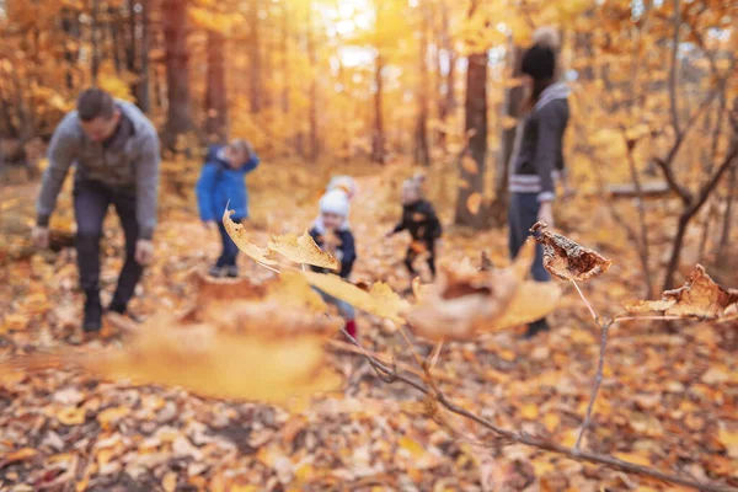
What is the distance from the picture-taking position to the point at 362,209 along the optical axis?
22.3 feet

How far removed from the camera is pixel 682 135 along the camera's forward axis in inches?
104

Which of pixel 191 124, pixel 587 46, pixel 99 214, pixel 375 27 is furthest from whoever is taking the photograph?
pixel 375 27

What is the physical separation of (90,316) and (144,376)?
9.26ft

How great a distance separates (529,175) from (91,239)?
2.78 m

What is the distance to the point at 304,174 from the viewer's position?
1151 cm

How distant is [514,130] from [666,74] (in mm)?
1873

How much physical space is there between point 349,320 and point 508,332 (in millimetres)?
1227

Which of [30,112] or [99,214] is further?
[30,112]

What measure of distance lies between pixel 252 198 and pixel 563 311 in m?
6.11

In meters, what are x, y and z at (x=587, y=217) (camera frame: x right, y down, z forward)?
(3.08, -0.41, 6.25)

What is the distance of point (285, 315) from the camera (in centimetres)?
67

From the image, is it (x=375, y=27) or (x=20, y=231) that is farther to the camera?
(x=375, y=27)

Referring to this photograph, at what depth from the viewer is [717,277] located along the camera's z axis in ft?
11.8

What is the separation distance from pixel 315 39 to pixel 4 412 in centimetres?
1893

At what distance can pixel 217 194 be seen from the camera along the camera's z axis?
392 cm

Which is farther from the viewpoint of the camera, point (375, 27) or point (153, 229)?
point (375, 27)

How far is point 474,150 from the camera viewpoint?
214 inches

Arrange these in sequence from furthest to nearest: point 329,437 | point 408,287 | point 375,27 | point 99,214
1. point 375,27
2. point 408,287
3. point 99,214
4. point 329,437

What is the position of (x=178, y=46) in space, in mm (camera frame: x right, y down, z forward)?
(-2971, -3125, 6938)

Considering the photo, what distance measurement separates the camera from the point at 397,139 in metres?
25.3

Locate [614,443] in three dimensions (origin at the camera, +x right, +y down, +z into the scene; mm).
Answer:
(1137, 915, 2057)

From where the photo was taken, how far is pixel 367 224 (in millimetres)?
5926
